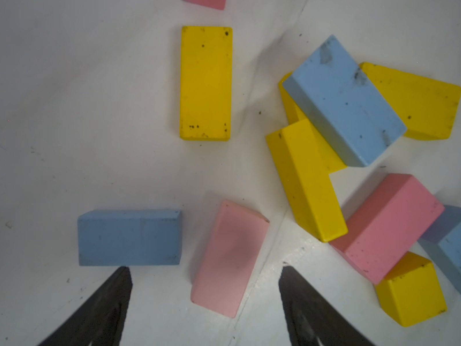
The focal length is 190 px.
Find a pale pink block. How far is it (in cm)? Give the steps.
Pixel: (240, 227)
Edges: (210, 309), (247, 208)
Size in pixels = sqrt((247 - 210)**2 + (309 - 208)**2) = 108 px
True size ~ 6.1 cm
Depth = focal length * true size / size in pixels = 190 * 6.1 / 108 = 10.7 cm
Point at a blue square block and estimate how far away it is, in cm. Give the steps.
Pixel: (328, 87)
Edges: (307, 59), (382, 152)
Size in pixels = sqrt((382 - 307)**2 + (152 - 59)**2) = 119 px
True size ~ 5.8 cm
Depth = focal length * true size / size in pixels = 190 * 5.8 / 119 = 9.3 cm
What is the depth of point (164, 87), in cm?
12.4
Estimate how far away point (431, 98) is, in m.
0.111
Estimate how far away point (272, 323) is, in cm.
13.2
